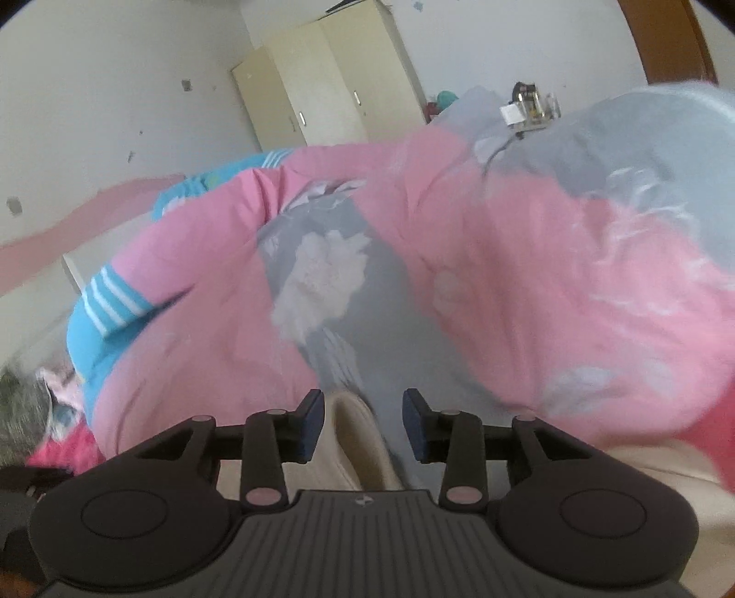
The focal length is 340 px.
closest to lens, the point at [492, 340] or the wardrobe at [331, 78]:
the point at [492, 340]
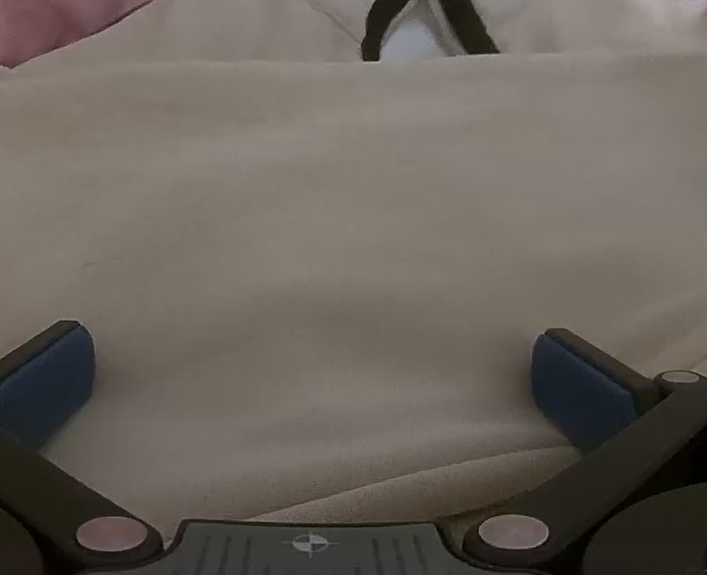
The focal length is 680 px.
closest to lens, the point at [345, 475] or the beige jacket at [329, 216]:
the point at [345, 475]
